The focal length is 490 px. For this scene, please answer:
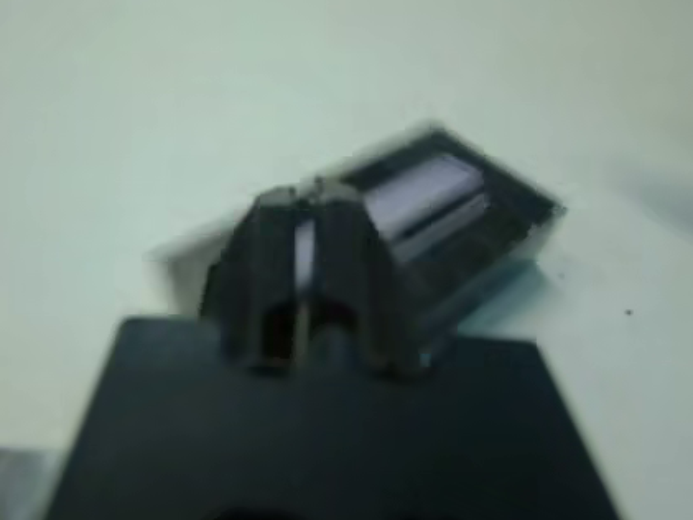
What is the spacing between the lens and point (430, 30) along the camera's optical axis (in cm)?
29.5

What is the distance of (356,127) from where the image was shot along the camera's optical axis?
0.217 m

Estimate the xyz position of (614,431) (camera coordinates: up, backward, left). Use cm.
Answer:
(-4.5, -13.7, -7.0)

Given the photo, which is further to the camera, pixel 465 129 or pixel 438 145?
pixel 465 129

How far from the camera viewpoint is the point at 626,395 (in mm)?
145

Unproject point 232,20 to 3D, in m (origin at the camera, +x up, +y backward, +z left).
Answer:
(0.141, -0.274, 0.066)

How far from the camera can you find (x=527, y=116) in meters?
0.241

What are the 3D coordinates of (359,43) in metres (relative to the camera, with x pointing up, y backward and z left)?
(0.123, -0.273, -0.007)

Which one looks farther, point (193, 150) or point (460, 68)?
point (460, 68)

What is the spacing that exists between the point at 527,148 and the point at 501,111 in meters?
0.030

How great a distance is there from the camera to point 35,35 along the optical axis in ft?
0.776

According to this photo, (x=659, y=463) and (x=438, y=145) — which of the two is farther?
(x=438, y=145)

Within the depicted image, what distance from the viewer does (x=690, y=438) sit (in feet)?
0.456

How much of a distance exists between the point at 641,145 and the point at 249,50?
0.646ft

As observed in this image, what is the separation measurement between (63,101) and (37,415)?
0.486ft

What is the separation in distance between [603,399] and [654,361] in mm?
24

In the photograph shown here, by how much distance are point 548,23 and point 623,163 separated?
0.490ft

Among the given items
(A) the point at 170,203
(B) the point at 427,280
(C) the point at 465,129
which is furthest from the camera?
(C) the point at 465,129

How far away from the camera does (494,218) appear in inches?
6.08

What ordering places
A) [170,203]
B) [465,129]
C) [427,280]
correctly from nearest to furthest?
[427,280], [170,203], [465,129]

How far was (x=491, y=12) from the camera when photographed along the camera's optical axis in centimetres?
32.6

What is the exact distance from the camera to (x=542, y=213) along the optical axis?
15.9cm

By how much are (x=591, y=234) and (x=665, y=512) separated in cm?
9.6
